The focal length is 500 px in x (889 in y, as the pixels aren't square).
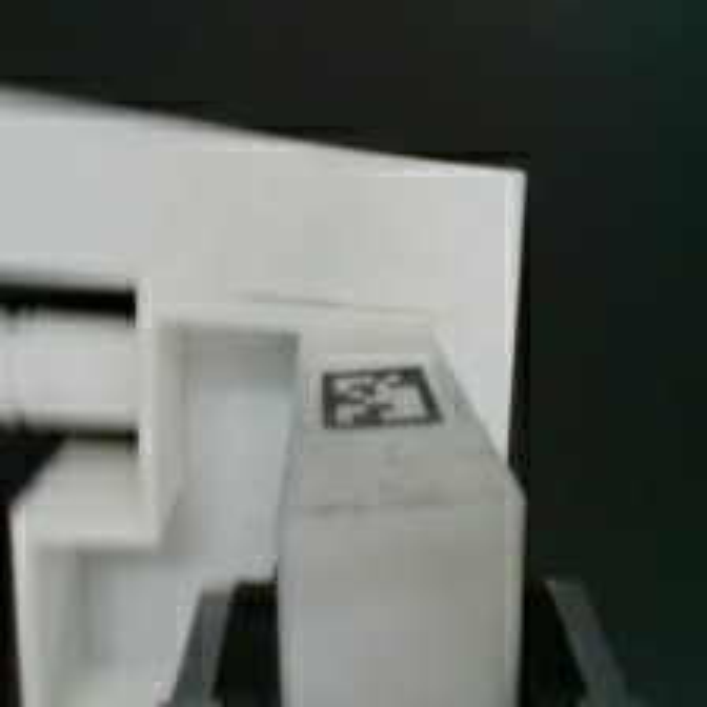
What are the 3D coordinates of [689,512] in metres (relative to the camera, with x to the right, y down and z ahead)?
(0.110, 0.031, 0.166)

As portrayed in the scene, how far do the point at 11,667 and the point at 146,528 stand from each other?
0.222ft

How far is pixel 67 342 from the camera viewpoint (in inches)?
5.05

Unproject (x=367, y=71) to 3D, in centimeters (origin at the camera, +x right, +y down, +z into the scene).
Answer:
(0.3, -4.4, 14.2)

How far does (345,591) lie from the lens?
0.205 ft

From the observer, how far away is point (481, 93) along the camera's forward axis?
0.145 m

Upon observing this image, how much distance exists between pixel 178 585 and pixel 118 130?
8.0 centimetres

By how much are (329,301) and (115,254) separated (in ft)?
0.165

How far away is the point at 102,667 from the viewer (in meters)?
0.150

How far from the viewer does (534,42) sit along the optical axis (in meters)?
0.144

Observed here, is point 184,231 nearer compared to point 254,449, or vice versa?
point 184,231

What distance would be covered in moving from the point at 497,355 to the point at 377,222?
0.117 ft

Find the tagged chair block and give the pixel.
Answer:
[396, 522]

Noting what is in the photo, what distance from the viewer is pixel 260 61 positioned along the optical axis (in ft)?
0.456

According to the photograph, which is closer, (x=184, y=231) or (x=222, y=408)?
(x=184, y=231)

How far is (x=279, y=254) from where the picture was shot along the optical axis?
118 millimetres

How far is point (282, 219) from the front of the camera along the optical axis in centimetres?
11.7

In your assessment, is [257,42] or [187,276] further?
[257,42]
